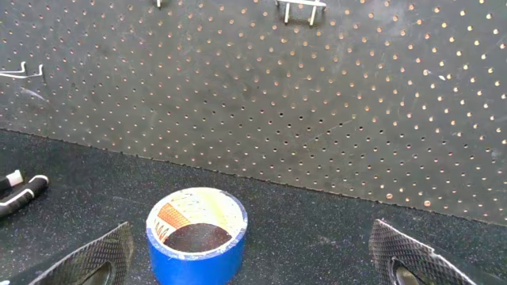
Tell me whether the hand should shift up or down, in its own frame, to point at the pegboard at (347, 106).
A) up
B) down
B

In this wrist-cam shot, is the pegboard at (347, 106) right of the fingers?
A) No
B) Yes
B

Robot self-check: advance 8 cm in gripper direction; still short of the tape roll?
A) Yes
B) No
A

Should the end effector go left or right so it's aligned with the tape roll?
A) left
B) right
A

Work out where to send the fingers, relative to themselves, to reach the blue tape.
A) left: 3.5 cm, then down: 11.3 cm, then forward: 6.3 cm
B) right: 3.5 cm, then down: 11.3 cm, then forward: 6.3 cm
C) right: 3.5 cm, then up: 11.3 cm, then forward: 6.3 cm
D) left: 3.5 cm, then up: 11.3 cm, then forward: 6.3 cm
A

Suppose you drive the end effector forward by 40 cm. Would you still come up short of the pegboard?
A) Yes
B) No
B

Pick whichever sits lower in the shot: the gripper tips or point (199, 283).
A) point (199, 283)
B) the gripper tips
A

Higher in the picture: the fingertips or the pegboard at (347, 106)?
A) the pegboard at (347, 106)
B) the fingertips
A

